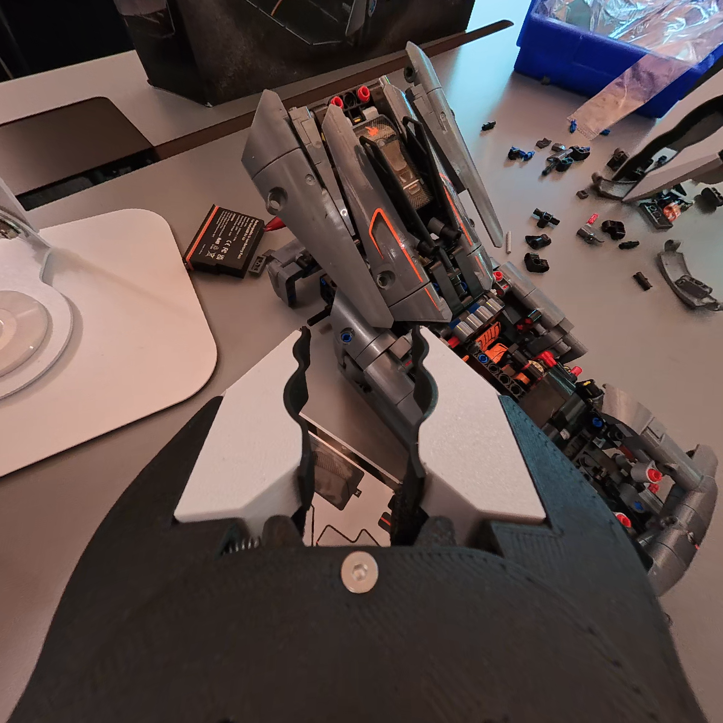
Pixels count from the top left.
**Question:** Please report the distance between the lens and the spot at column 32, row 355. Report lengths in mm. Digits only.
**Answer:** 177

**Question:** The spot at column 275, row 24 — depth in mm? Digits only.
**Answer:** 283

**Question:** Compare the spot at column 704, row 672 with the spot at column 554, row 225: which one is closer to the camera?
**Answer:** spot at column 704, row 672

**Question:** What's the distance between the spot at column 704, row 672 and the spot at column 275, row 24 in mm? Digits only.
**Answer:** 550

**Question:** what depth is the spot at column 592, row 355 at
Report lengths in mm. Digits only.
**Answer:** 222

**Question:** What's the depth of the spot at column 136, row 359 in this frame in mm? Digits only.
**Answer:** 187

